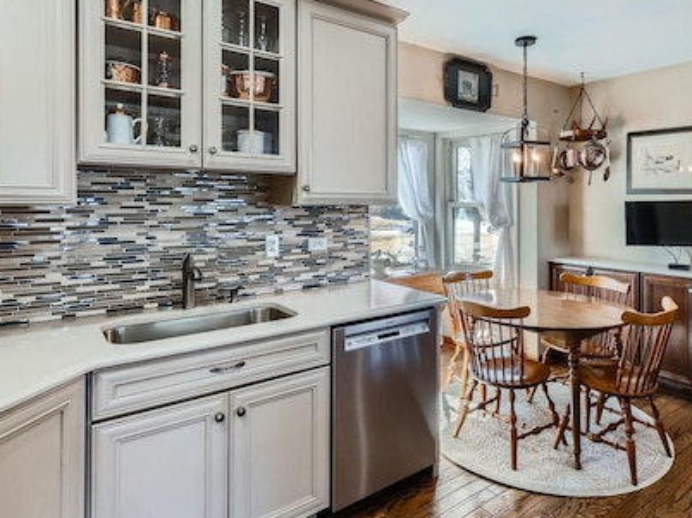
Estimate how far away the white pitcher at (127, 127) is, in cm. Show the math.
Edges: (122, 104), (122, 145)
Real size ≈ 16.3 cm
Apparent size = 145 - 104 = 41 px
Focal length ≈ 490 px
Distance = focal length · real size / apparent size = 490 · 16.3 / 41 = 194.8 cm
